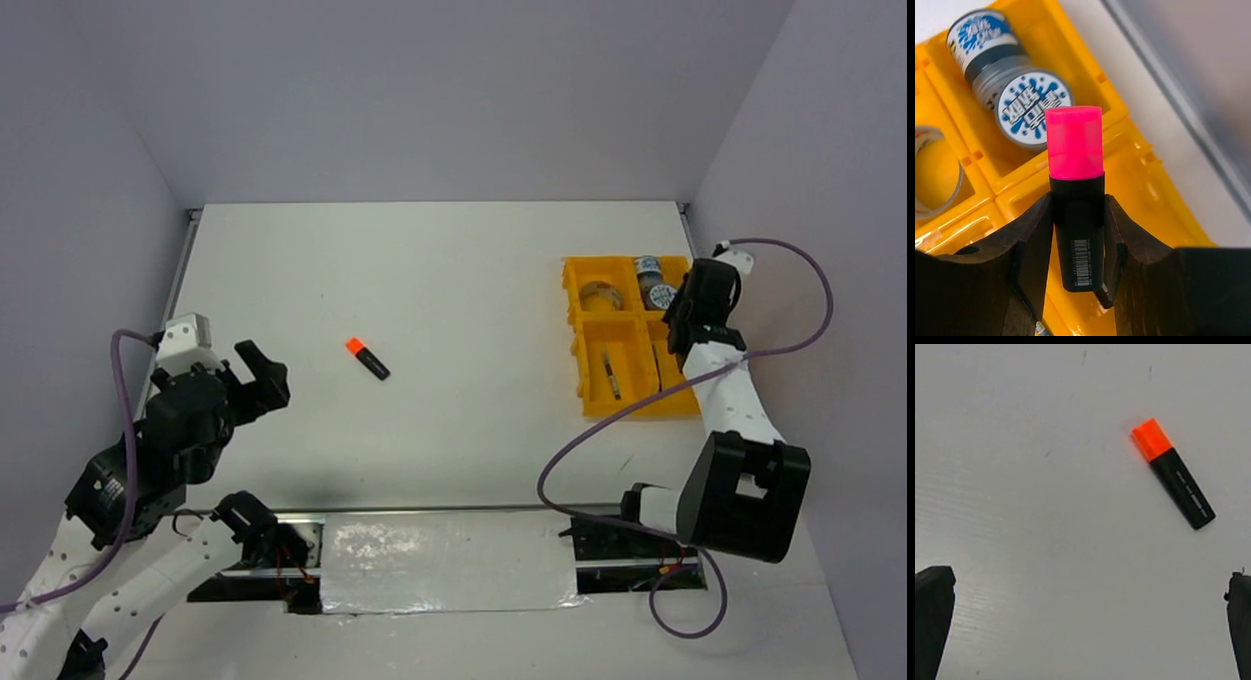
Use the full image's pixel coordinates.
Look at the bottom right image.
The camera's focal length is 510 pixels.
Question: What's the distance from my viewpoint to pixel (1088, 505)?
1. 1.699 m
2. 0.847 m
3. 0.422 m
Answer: 3

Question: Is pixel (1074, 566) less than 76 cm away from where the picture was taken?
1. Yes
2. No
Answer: 1

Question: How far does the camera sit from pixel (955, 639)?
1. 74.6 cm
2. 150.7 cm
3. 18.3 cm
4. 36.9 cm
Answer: 4

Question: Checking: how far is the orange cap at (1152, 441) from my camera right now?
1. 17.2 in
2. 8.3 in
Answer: 1

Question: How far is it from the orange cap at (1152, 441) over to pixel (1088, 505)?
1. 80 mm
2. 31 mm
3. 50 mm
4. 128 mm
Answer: 1

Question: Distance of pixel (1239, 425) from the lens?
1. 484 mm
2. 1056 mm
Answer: 1

